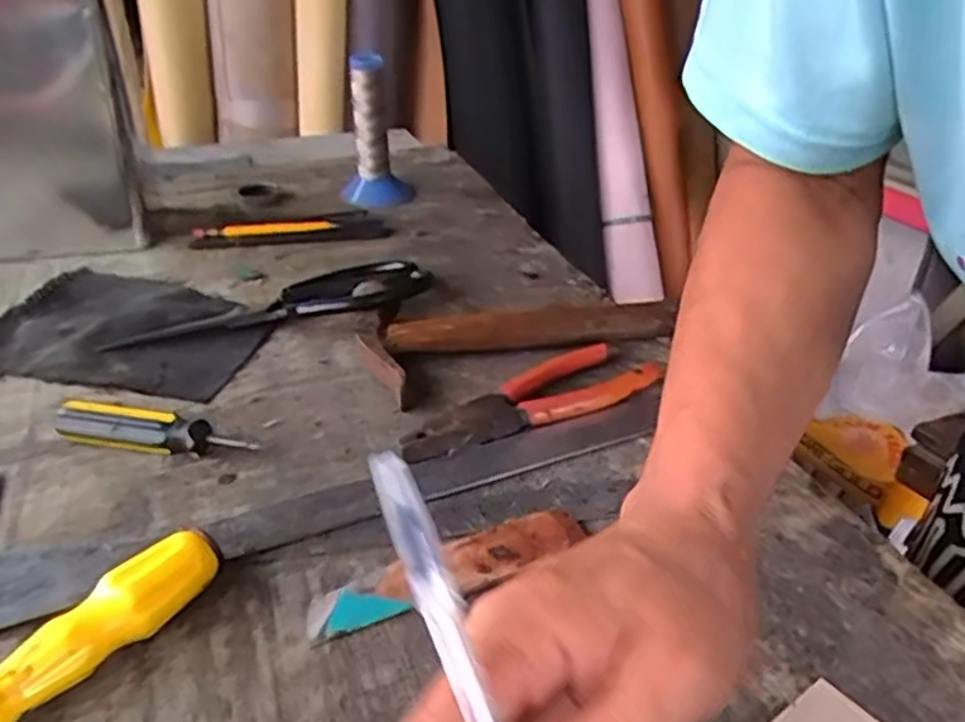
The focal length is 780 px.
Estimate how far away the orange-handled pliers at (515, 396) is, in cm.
45.1
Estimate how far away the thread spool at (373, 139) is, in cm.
72.7
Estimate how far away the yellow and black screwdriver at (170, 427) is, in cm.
41.8
